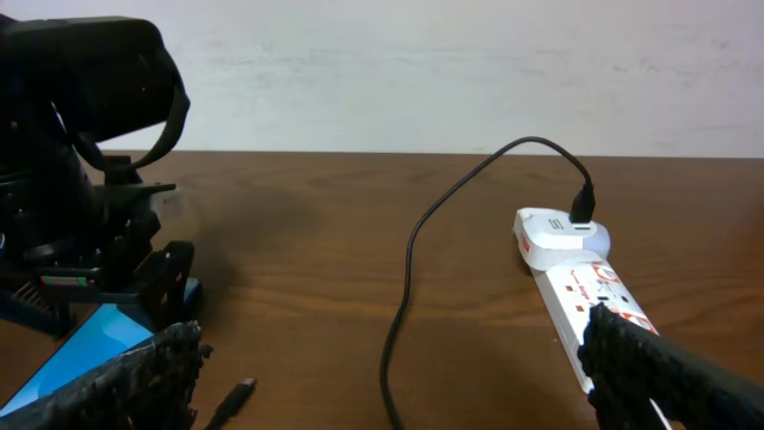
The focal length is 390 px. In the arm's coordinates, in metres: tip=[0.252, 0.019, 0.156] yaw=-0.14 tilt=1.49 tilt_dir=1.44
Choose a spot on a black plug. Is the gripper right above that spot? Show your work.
Black plug: at (581, 210)
Where the gripper would land: below the picture
Gap right in the picture ~ 0.165 m
Gap up in the picture ~ 0.215 m
Picture right, in the arm's axes = (cos(yaw), sin(yaw)) = (cos(-0.14), sin(-0.14)) = (0.990, -0.140)
Picture up, in the arm's axes = (-sin(yaw), cos(yaw)) = (0.140, 0.990)
Move = gap right * picture right + gap up * picture up = 0.165 * (0.990, -0.140) + 0.215 * (0.140, 0.990) = (0.193, 0.190) m
Goal = tip + move = (0.252, 0.019) + (0.193, 0.190) = (0.445, 0.209) m
Distance to move = sqrt(0.193**2 + 0.190**2) = 0.271 m
Lined up (within 0.02 m)? 0.271 >= 0.02, so no
